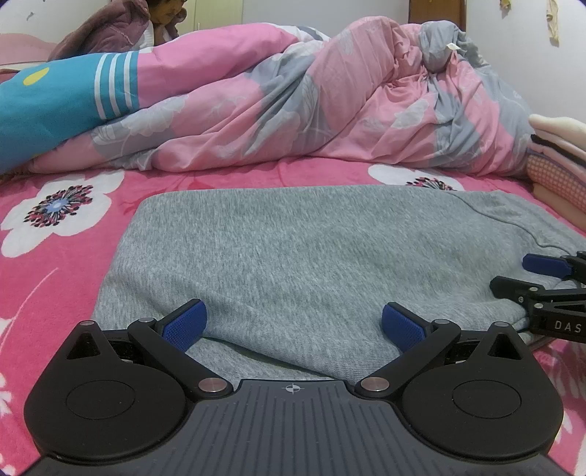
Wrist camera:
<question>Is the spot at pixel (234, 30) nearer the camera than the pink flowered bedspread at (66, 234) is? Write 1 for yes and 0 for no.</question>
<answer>0</answer>
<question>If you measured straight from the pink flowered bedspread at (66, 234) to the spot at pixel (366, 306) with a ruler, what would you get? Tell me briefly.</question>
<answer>About 12.6 inches.</answer>
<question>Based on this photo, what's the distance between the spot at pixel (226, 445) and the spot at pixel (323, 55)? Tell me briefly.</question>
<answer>20.3 inches or so.</answer>
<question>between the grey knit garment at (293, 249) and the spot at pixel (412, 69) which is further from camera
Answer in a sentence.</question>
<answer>I'd go with the spot at pixel (412, 69).</answer>
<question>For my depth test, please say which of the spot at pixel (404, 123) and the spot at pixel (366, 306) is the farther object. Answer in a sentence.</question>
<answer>The spot at pixel (404, 123) is further.</answer>
